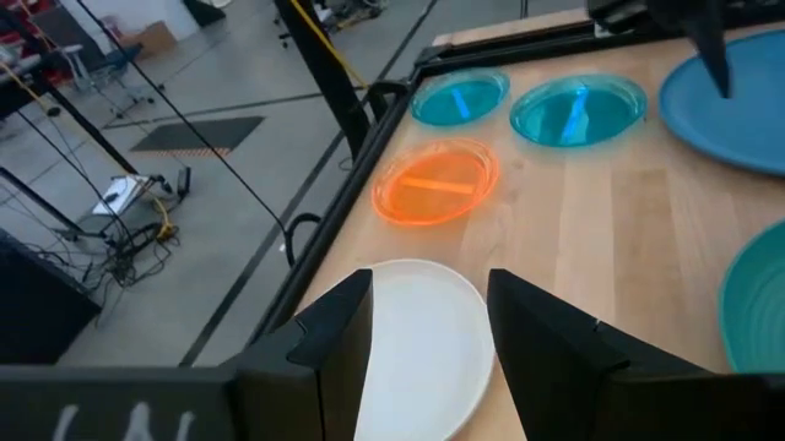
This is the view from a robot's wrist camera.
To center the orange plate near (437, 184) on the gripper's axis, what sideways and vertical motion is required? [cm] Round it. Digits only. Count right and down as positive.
(4, 7)
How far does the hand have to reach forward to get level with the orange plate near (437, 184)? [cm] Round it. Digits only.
39
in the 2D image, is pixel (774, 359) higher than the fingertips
no
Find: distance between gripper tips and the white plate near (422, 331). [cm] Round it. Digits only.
26
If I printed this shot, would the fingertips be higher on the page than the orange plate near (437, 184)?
no
